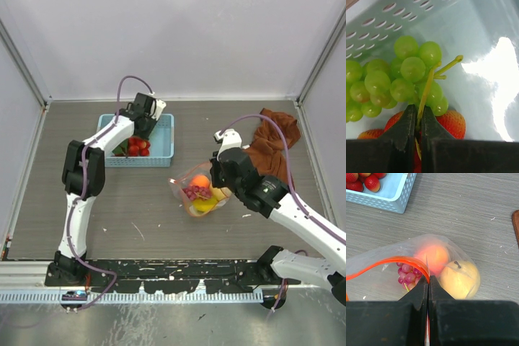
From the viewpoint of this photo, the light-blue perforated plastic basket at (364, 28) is four inches away.
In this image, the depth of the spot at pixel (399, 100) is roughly five inches.
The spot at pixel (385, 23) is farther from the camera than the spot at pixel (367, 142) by three inches.
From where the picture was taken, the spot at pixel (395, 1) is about four inches away.
